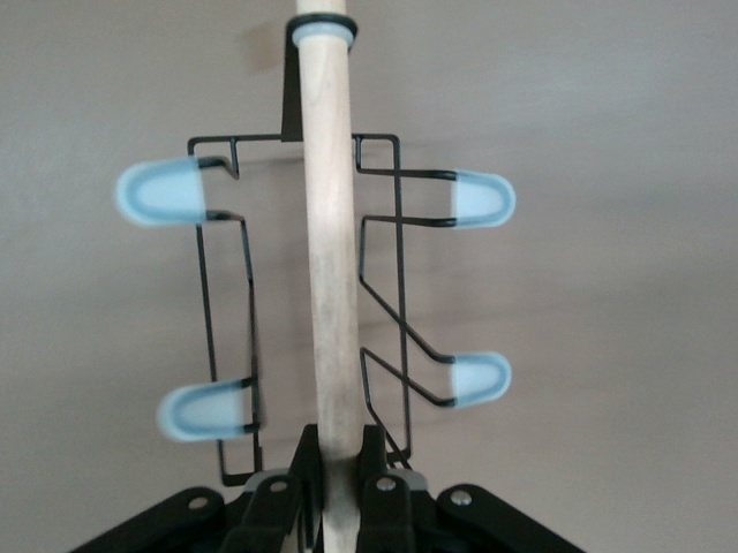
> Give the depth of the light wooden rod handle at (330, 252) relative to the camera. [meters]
The light wooden rod handle at (330, 252) sits about 0.134 m away.
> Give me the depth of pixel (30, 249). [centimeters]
It's 35.7 cm away.
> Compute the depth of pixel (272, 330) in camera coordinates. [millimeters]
It's about 370 mm away.
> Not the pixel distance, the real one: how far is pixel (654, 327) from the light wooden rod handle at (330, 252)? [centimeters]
My estimate is 34.2 cm.
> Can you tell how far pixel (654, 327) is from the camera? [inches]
It's 14.4 in away.
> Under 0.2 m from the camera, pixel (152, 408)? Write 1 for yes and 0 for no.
0
